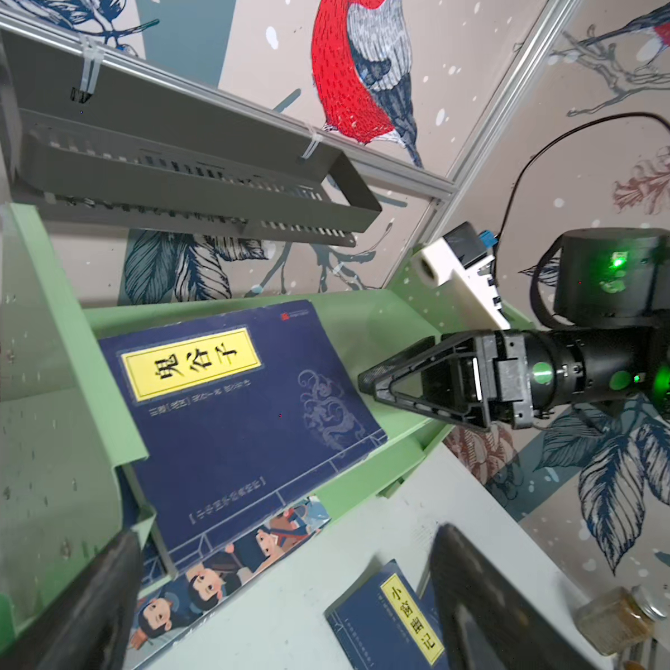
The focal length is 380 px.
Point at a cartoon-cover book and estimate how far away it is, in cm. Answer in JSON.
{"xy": [172, 610], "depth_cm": 27.8}
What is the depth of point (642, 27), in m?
0.588
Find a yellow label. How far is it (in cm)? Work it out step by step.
Location: (176, 366)
Edge pixels: (128, 378), (252, 344)
Span in pixels = √((252 - 128)² + (378 - 344)²) = 129 px
Real span ≈ 8.9 cm
Depth = focal length × real span / span in pixels = 380 × 8.9 / 129 = 26.2 cm
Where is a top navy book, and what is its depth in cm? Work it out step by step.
Location: (250, 415)
Edge pixels: (179, 323), (285, 508)
Span in pixels = √((285 - 179)² + (508 - 323)²) = 213 px
Real span ≈ 13.0 cm
Depth = focal length × real span / span in pixels = 380 × 13.0 / 213 = 23.2 cm
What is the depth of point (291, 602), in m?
0.466
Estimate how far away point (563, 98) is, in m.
0.672
